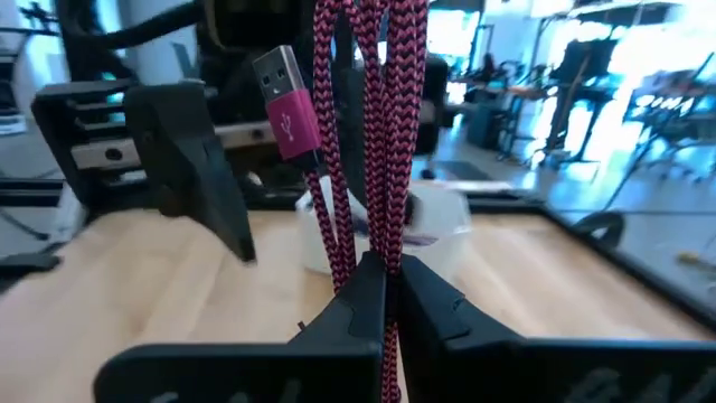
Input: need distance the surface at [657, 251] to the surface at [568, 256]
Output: 101.7 inches
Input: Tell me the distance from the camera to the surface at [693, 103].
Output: 153.9 inches
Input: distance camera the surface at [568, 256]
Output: 20.6 inches
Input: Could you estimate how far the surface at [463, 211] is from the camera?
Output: 16.9 inches
